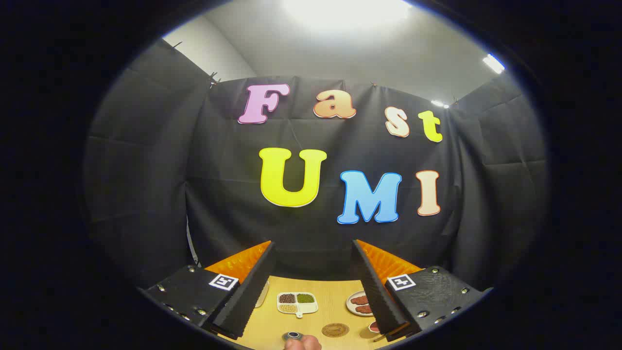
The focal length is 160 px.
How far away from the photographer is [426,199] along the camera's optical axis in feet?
2.48

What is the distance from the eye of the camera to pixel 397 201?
75.0 centimetres

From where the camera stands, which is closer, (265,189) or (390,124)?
(265,189)

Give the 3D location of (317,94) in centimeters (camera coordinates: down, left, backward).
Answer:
(-58.5, -1.3, -81.0)

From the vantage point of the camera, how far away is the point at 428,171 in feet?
2.55

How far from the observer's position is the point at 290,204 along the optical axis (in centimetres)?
71.1

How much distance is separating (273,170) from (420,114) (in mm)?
1030

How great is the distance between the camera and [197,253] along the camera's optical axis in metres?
0.66

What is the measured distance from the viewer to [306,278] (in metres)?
0.69

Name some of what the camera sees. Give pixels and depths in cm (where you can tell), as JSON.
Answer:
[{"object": "wooden table", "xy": [335, 296], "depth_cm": 49.6}, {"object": "round coaster", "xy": [335, 330]}]

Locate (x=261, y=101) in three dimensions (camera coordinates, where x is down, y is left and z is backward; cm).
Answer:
(-52.9, 31.2, -78.3)

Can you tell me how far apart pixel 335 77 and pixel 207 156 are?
1.03m

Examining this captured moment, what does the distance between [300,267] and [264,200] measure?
43.0cm

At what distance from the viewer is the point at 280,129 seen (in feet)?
2.50

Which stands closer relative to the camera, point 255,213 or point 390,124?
point 255,213

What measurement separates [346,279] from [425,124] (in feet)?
3.97

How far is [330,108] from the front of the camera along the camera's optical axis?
2.627ft
